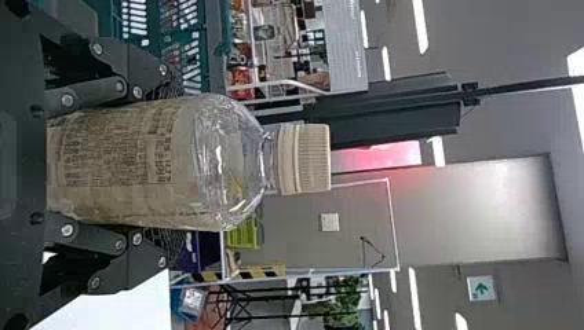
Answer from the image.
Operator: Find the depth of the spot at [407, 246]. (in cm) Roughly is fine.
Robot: Roughly 211 centimetres.
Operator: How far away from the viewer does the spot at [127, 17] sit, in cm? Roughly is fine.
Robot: Roughly 57 centimetres.
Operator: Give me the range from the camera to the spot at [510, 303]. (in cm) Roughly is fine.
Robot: Roughly 253 centimetres.
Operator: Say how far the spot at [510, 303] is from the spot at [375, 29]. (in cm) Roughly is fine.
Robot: Roughly 622 centimetres.
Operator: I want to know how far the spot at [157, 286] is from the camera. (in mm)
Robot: Roughly 673 millimetres.
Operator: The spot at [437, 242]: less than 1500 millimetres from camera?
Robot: Nope.
